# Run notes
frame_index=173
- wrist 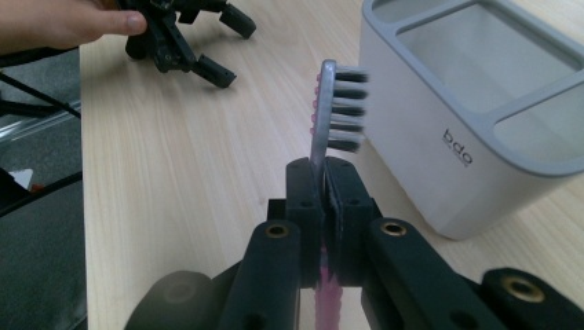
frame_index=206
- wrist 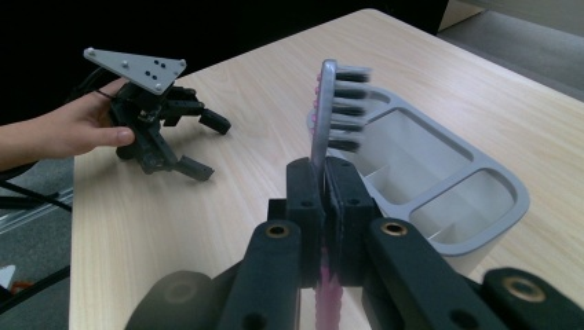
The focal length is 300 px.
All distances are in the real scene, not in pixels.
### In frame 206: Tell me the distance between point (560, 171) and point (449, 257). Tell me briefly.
24.6 centimeters or so.

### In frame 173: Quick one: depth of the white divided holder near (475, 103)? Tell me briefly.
Roughly 22.3 centimeters.

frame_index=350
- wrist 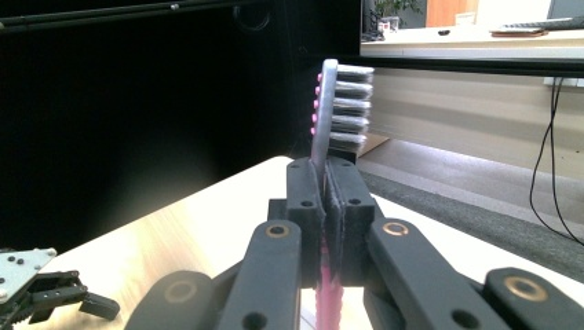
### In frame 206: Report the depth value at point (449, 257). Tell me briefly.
Approximately 15.3 centimeters.

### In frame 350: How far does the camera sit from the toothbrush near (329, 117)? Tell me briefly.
Somewhere near 9.7 centimeters.

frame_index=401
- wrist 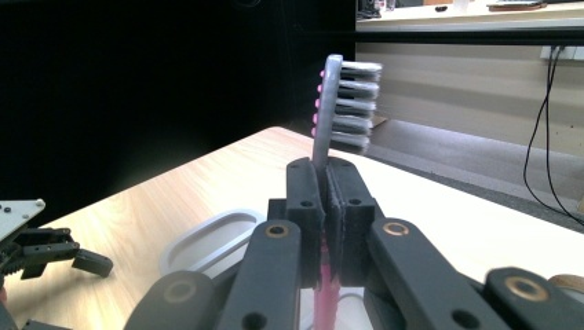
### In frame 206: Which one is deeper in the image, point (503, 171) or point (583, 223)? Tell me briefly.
Looks like point (583, 223).

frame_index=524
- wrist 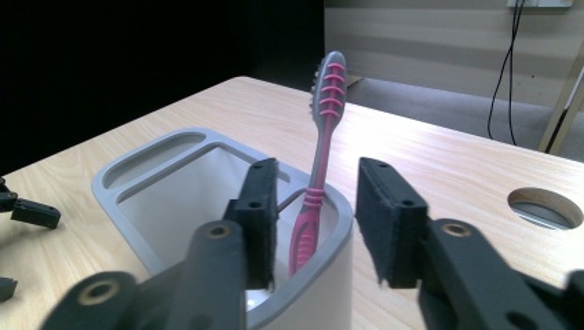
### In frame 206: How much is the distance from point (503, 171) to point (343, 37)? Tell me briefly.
About 45.1 centimeters apart.

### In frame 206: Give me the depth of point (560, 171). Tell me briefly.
About 30.2 centimeters.

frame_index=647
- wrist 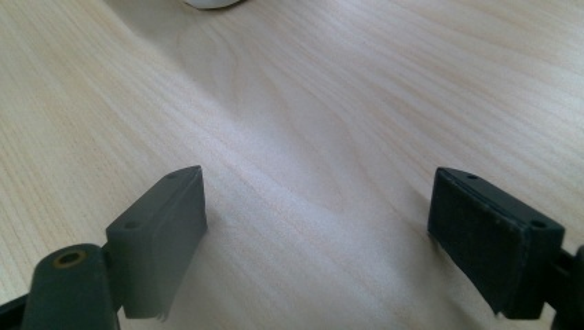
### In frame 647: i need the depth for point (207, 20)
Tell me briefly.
Estimated at 15.2 centimeters.

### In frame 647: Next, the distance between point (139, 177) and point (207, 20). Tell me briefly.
Around 8.8 centimeters, point to point.

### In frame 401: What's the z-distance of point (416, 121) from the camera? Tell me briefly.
154.4 centimeters from the camera.

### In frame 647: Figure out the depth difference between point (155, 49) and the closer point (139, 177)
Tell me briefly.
Roughly 3.0 centimeters farther from the camera.

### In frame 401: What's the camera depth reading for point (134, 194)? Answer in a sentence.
That's 51.2 centimeters.

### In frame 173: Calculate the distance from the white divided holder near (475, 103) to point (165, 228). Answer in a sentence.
My estimate is 26.3 centimeters.

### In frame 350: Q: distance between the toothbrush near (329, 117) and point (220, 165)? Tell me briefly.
Just about 144.3 centimeters.

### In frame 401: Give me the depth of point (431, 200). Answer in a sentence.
Its depth is about 38.2 centimeters.

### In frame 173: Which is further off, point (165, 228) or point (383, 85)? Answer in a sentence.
The farther one is point (165, 228).

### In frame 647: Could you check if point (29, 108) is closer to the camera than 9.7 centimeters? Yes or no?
No.

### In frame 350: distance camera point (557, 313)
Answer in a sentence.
Point (557, 313) sits about 4.8 centimeters away.

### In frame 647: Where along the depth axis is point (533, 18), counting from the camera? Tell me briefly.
Somewhere near 15.3 centimeters.

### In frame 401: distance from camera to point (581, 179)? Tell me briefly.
Roughly 124.2 centimeters from the viewpoint.

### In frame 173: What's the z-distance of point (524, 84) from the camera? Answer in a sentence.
The camera is 18.2 centimeters from point (524, 84).

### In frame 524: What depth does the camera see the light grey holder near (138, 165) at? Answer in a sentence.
The light grey holder near (138, 165) sits about 19.4 centimeters away.

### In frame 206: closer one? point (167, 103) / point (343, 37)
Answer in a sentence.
That's point (167, 103).

